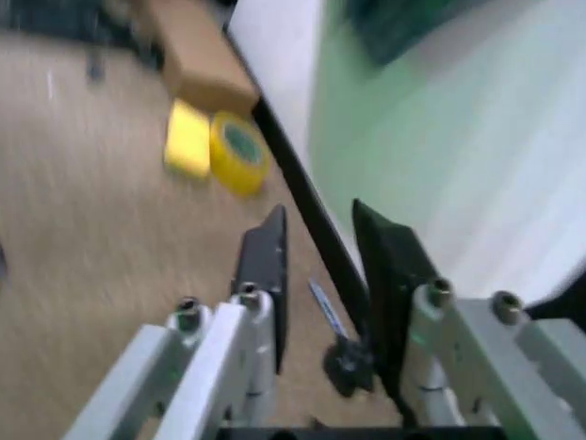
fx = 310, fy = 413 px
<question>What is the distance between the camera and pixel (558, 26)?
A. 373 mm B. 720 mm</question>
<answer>A</answer>
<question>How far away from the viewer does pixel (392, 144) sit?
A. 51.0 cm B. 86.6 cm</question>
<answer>A</answer>
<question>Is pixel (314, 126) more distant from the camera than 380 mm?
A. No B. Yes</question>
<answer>B</answer>
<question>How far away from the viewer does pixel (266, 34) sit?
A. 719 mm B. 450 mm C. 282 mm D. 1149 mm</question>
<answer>A</answer>
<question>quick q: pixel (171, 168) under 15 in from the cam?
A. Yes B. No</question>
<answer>B</answer>
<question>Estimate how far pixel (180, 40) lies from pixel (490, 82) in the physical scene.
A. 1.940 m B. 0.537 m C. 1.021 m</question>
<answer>B</answer>
